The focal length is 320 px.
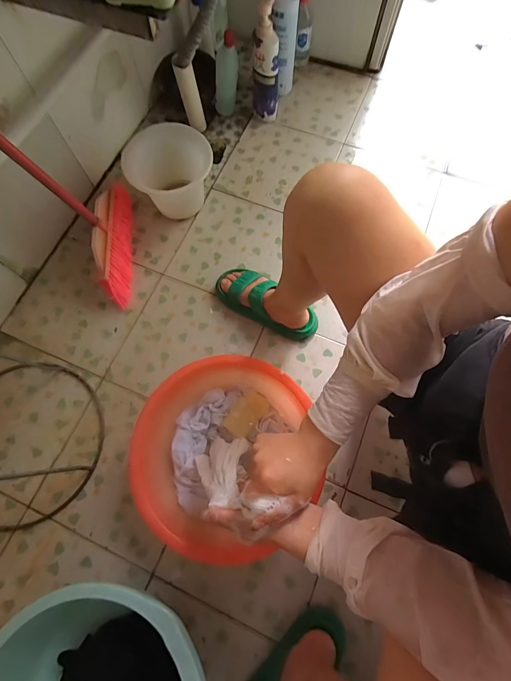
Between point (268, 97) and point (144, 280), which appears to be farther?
point (268, 97)

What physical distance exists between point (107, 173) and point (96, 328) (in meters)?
0.468

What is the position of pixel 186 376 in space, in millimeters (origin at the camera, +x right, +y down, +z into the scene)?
(-136, 69, 626)

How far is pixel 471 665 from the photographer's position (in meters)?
0.261

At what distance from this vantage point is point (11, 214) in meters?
0.694

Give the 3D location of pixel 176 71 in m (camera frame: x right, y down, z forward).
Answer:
(-0.207, -0.705, 0.839)

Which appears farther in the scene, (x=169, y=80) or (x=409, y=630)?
(x=169, y=80)

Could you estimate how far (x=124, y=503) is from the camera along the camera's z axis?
674 millimetres

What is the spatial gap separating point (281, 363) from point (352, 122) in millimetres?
787

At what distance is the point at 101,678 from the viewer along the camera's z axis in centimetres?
56.0

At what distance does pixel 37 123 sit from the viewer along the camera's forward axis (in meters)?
0.714

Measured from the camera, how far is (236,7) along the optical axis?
1.049m

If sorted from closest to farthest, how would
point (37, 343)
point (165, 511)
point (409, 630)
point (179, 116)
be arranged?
point (409, 630) < point (165, 511) < point (37, 343) < point (179, 116)

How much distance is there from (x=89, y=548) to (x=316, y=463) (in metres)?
0.578

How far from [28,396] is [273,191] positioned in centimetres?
81.7

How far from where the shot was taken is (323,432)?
370 millimetres

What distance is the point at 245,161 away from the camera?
3.119 ft

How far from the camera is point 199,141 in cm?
79.9

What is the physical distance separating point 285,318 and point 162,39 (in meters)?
0.952

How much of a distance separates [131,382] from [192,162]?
57.9 cm

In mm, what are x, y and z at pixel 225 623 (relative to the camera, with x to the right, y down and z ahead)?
(-57, 540, 611)

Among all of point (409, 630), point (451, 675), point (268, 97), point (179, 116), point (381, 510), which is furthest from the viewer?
point (179, 116)

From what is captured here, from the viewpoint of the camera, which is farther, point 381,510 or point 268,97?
point 268,97
